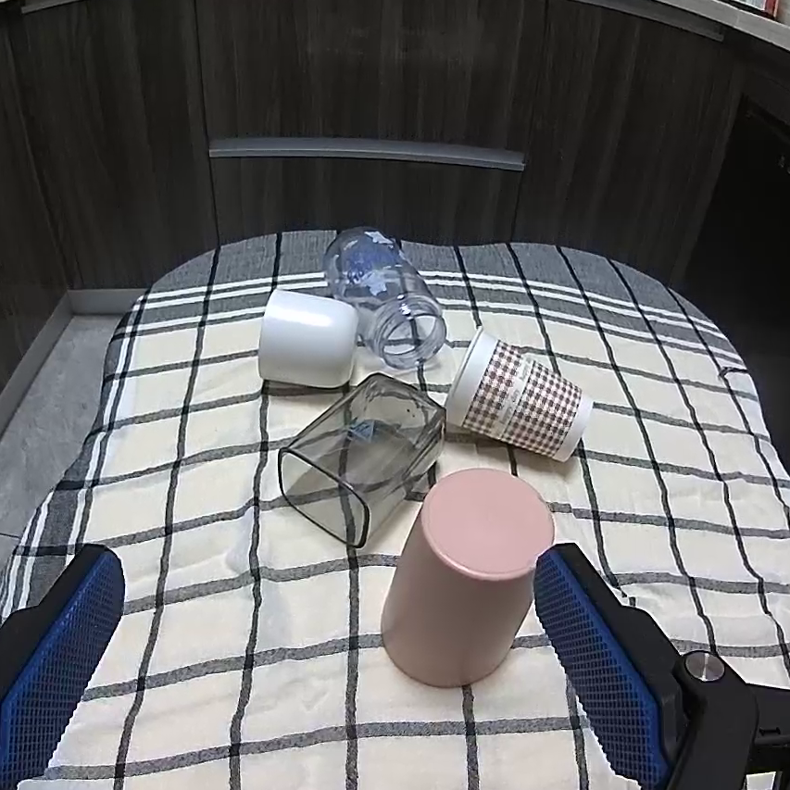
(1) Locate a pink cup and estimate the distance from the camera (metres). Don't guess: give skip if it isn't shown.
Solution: (466, 574), 0.210 meters
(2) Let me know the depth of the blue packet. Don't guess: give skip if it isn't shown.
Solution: skip
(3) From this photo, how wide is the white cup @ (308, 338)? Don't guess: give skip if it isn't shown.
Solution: ~0.068 meters
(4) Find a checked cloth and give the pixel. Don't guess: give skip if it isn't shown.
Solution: (244, 695)
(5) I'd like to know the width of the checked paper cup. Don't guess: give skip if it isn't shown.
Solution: ~0.061 meters
